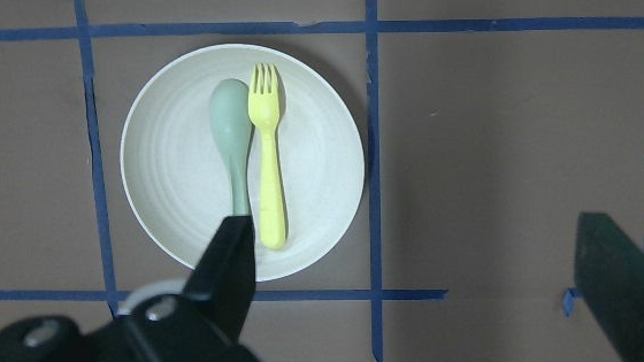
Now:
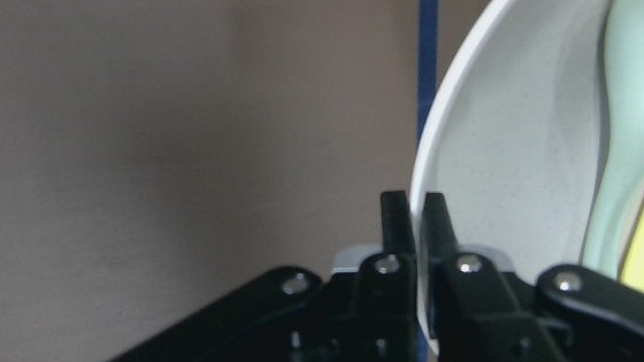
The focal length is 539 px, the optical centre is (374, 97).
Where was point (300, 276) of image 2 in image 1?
on the gripper
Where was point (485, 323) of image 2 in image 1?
on the gripper
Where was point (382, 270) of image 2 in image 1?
on the gripper
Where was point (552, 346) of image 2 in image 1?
on the gripper
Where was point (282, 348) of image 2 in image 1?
on the gripper
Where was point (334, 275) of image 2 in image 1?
on the gripper
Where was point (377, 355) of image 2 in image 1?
on the gripper
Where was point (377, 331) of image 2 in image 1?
on the gripper
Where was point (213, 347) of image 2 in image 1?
on the gripper
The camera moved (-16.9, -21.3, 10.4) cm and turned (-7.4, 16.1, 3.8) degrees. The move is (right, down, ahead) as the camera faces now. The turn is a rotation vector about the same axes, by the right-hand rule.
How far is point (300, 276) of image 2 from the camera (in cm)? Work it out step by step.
Same point in image 1: it moves with the camera, so can't triangulate
Estimated depth ≈ 11.1 cm
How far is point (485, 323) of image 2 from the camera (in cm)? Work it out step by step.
Same point in image 1: it moves with the camera, so can't triangulate
Estimated depth ≈ 8.7 cm
